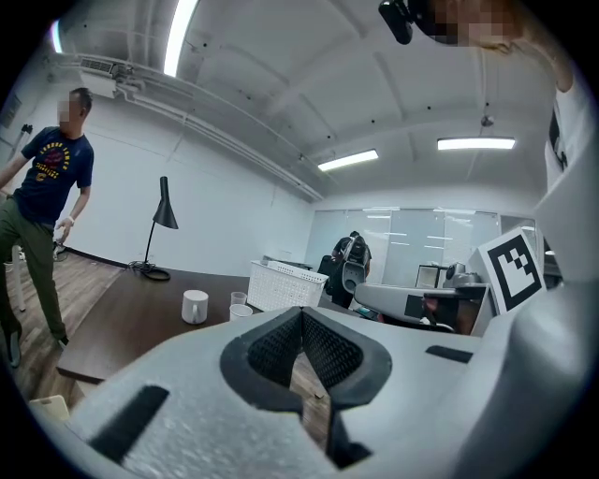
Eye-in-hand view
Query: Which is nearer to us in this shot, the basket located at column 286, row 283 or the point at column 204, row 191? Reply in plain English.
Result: Comparing how far the basket located at column 286, row 283 and the point at column 204, row 191 are from the camera, the nearer is the basket located at column 286, row 283.
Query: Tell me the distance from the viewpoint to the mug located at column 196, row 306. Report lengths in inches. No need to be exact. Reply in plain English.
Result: Along the camera's viewing axis, the mug located at column 196, row 306 is 13 inches out.
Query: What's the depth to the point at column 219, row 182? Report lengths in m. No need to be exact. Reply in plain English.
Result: The point at column 219, row 182 appears at a camera distance of 2.56 metres.
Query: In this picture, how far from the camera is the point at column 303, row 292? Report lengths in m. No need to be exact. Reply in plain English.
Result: Measured from the camera, the point at column 303, row 292 is 0.54 metres away.
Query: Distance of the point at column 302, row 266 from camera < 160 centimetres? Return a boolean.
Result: False
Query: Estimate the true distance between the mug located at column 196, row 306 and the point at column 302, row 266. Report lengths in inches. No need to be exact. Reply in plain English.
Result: Measured point to point, the mug located at column 196, row 306 and the point at column 302, row 266 are 143 inches apart.
